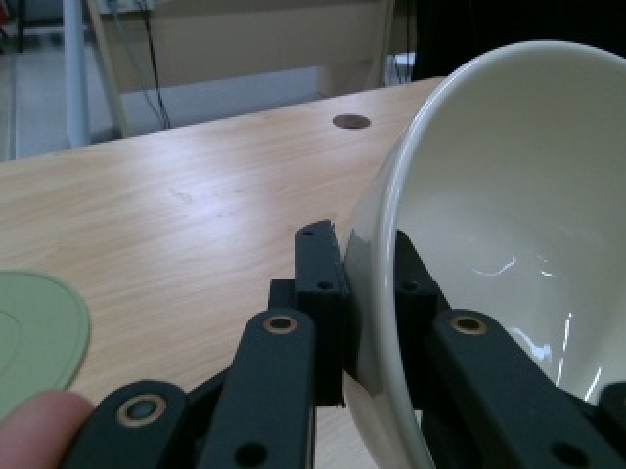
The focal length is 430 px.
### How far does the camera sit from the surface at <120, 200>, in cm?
39.2

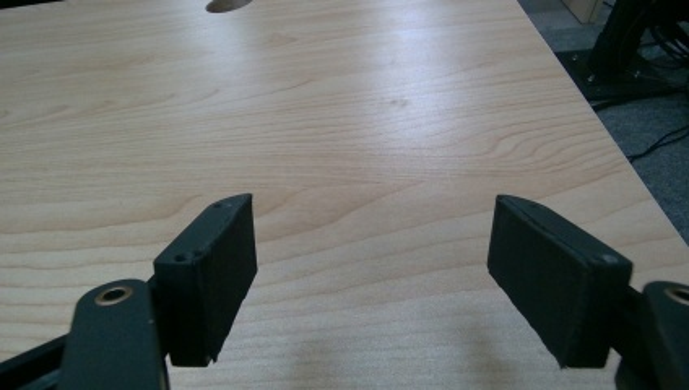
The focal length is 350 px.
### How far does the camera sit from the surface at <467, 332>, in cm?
11.7

